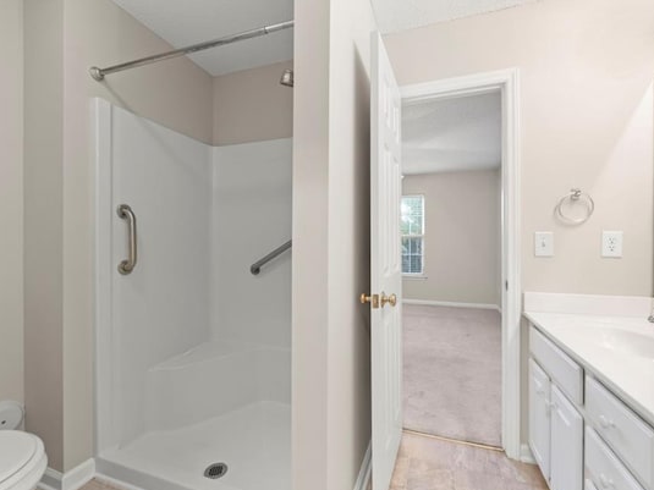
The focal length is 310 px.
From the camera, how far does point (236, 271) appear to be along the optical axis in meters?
2.26

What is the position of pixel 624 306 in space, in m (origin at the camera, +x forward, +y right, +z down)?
(1.46, 1.42, 0.29)

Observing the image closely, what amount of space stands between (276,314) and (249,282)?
308mm

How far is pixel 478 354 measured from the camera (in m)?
3.22

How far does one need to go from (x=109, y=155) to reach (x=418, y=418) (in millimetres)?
2375

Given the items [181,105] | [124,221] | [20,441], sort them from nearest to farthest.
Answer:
[20,441] < [124,221] < [181,105]

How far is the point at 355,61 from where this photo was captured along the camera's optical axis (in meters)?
1.30

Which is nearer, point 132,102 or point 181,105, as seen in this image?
point 132,102

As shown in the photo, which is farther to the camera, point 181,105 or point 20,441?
point 181,105

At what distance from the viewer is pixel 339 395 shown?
42.9 inches

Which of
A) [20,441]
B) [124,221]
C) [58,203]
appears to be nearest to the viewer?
[20,441]

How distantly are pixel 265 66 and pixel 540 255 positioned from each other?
2.13m

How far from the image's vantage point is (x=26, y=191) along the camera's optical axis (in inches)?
57.1

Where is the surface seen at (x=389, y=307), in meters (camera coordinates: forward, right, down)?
(1.37, 0.28, 0.28)

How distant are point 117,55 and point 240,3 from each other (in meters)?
0.71

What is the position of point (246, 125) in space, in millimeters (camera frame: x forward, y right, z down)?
(2254, -594, -883)

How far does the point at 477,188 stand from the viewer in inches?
209

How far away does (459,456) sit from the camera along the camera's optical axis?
1639mm

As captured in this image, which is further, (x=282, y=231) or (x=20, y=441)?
(x=282, y=231)

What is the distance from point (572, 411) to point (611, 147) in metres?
1.24

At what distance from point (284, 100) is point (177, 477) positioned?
219 cm

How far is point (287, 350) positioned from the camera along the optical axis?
209 cm

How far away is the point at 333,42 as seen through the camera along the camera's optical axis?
3.19 feet
